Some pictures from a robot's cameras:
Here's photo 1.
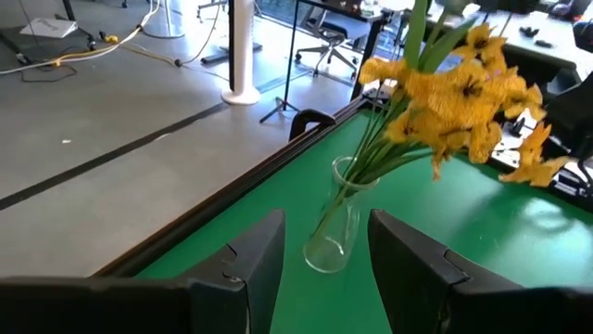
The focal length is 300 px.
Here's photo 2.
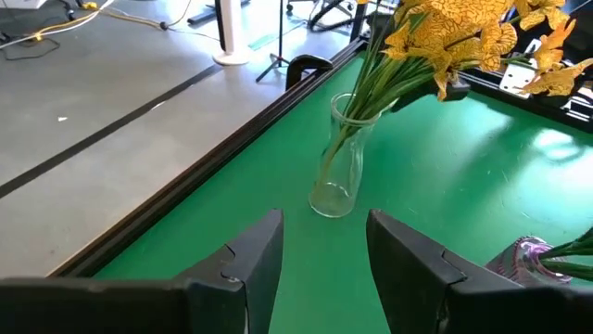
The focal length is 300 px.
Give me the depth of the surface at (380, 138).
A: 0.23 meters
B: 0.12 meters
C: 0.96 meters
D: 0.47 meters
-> D: 0.47 meters
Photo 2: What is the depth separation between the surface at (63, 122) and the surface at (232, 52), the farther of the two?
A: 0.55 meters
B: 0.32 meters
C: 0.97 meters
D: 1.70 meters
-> A: 0.55 meters
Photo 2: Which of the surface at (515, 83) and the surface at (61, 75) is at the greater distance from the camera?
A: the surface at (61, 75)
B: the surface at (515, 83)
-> A: the surface at (61, 75)
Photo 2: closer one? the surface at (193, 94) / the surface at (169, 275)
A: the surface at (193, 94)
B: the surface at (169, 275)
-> B: the surface at (169, 275)
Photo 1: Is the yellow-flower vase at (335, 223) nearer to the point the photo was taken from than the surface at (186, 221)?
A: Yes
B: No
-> A: Yes
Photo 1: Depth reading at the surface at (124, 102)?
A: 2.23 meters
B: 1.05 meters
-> A: 2.23 meters
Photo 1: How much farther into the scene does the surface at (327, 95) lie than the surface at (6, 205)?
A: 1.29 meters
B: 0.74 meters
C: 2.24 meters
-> A: 1.29 meters
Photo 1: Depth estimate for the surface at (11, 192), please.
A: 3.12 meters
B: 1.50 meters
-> B: 1.50 meters
